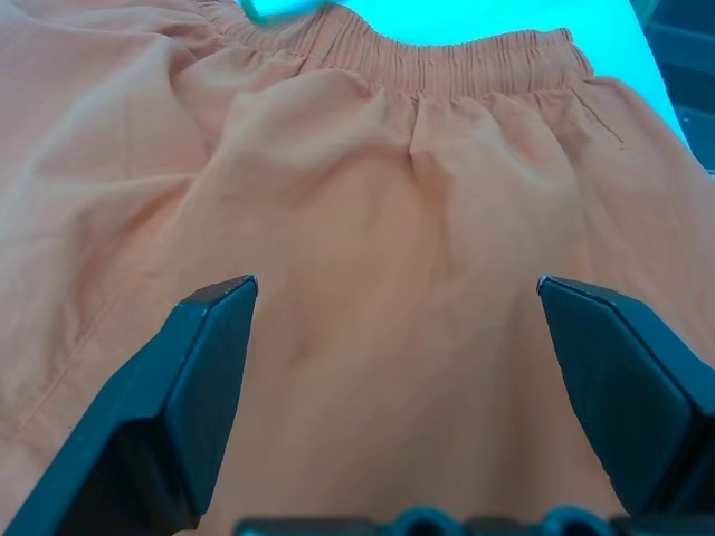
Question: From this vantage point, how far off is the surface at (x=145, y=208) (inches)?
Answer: Approximately 6 inches.

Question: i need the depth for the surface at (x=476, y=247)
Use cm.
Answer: 15 centimetres.

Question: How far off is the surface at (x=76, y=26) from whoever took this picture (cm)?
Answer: It's 21 centimetres away.

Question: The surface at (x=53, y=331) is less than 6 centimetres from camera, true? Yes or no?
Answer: no

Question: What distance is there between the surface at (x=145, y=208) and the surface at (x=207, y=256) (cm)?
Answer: Around 4 centimetres, point to point.

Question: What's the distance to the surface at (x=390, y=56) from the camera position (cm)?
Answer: About 21 centimetres from the camera.

